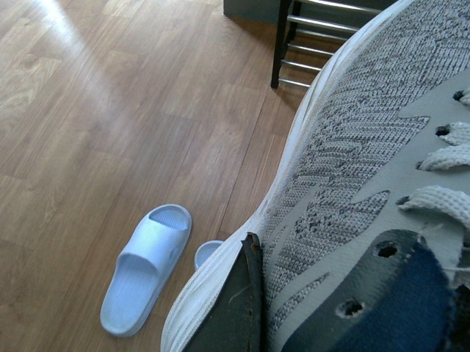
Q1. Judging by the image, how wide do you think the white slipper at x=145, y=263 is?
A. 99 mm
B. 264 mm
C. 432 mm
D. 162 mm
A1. A

